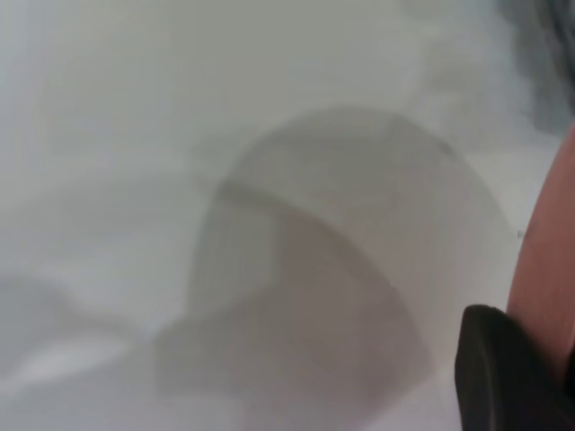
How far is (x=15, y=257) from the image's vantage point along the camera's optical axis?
0.18 meters

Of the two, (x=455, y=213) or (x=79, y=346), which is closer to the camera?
(x=79, y=346)

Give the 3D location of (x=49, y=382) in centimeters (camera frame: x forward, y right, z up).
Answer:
(17.5, -7.7, -5.1)

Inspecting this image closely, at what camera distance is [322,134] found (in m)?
0.25

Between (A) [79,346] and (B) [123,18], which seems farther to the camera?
(B) [123,18]

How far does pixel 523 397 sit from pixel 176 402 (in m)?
0.14

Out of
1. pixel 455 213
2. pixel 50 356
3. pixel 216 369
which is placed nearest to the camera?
pixel 50 356

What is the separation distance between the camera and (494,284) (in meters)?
0.30

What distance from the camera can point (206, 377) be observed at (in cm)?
20.4

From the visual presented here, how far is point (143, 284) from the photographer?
0.20 metres

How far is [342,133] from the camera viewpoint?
10.22 inches

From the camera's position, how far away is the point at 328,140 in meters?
0.25

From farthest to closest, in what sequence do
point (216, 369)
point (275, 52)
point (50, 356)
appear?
point (275, 52), point (216, 369), point (50, 356)

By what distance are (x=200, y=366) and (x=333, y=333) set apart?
6.2 centimetres

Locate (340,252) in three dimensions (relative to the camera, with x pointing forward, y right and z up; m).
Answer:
(0.247, 0.021, -0.014)

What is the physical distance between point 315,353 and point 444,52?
0.19 metres

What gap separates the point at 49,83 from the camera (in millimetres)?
190

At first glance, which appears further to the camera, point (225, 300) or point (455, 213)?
point (455, 213)

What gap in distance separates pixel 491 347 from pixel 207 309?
124 mm

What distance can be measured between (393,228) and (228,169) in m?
0.09

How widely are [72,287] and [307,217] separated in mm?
100

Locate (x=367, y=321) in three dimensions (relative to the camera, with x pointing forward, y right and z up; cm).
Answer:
(24.9, 3.3, -4.5)

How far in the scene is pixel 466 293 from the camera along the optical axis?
0.29m
